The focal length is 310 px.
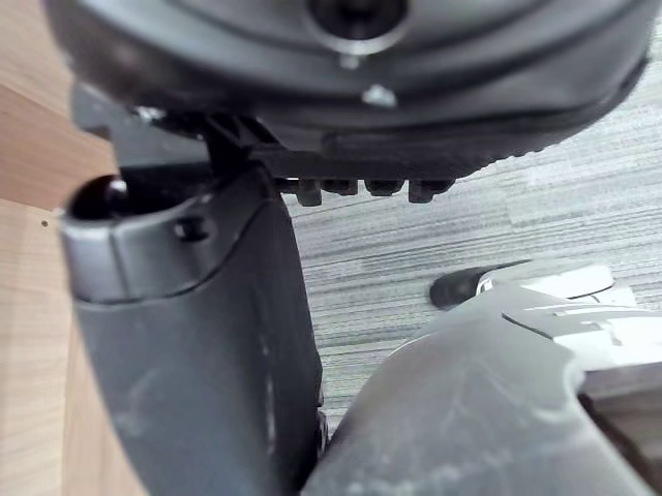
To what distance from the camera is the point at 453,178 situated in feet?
0.281

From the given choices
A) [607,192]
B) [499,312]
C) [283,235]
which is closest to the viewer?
[283,235]

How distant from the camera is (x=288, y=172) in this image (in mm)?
81

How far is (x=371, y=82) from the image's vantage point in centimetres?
4.3

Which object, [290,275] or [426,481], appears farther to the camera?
[290,275]

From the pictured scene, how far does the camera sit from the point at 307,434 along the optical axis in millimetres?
72

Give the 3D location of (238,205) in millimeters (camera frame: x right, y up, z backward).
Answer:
(-17, 8, -55)

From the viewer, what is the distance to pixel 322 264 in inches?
25.30

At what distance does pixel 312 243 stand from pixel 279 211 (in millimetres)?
588

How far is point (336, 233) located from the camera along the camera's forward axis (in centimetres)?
64.6

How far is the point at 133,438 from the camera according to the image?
0.053 m

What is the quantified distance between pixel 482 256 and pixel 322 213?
1.058ft

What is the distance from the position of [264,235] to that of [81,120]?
37 mm

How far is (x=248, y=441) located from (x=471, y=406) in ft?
0.141

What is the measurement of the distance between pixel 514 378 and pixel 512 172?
1.983 feet

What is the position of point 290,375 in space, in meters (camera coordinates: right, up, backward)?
(-0.010, -0.026, -0.067)

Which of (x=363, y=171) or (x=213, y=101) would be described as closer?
(x=213, y=101)

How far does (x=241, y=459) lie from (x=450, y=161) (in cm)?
7.2

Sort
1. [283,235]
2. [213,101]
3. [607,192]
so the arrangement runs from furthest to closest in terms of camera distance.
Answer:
[607,192] → [283,235] → [213,101]

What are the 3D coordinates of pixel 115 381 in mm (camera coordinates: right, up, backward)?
(-36, -21, -51)

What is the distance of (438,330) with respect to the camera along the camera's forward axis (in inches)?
4.70

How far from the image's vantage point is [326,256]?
2.110ft
